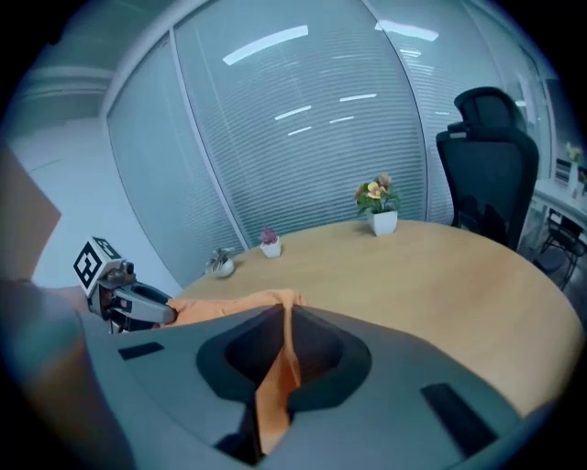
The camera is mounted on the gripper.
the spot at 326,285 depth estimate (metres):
0.26
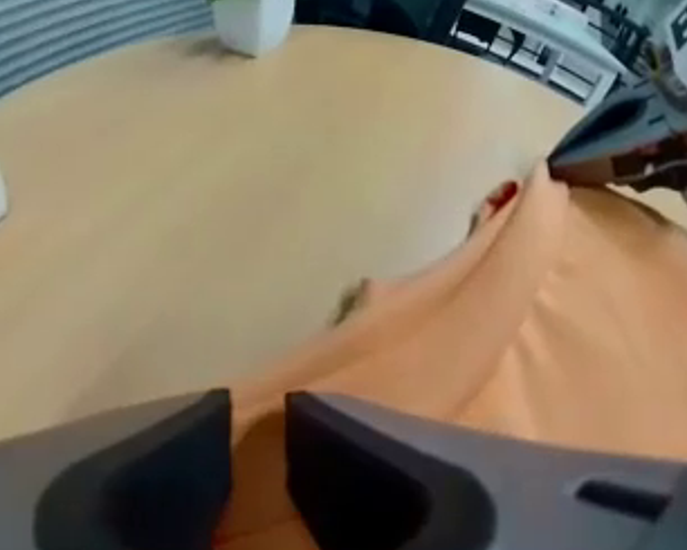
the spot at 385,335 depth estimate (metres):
0.14
